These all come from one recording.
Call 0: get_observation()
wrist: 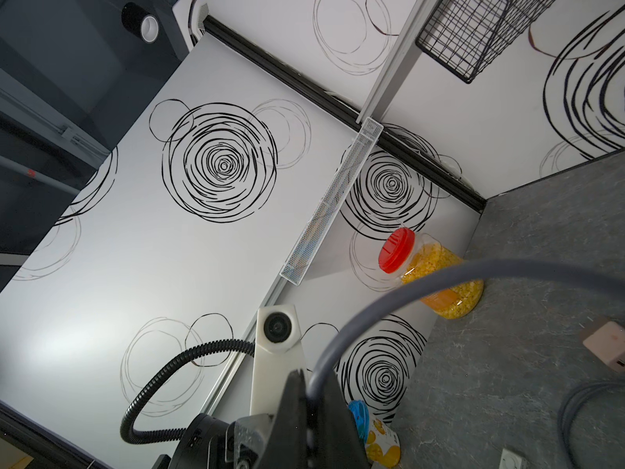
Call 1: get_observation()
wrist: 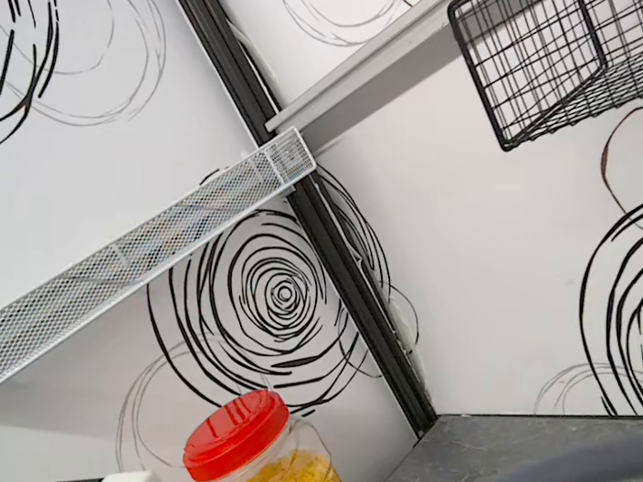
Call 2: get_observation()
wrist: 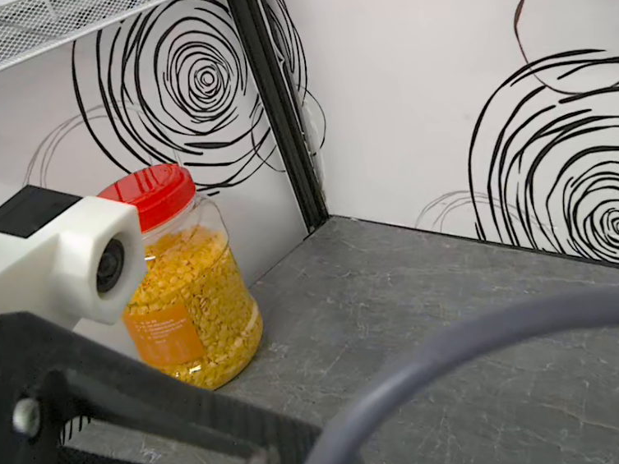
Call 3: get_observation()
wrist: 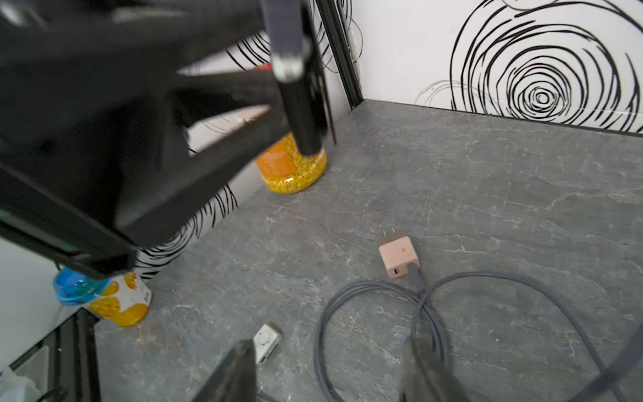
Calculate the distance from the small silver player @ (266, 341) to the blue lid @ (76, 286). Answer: 27.7 centimeters
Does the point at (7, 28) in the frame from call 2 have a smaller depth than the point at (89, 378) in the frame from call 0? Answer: yes
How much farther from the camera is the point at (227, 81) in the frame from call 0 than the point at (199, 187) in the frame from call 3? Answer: 66.2 centimeters
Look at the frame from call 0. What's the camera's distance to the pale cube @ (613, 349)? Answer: 30.2 centimeters
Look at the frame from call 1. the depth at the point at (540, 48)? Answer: 48.9 centimeters
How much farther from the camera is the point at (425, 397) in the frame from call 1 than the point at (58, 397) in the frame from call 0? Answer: 27.3 centimeters
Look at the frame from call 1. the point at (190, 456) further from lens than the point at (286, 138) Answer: no
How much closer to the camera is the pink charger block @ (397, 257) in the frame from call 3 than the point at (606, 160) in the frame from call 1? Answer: 18.2 centimeters
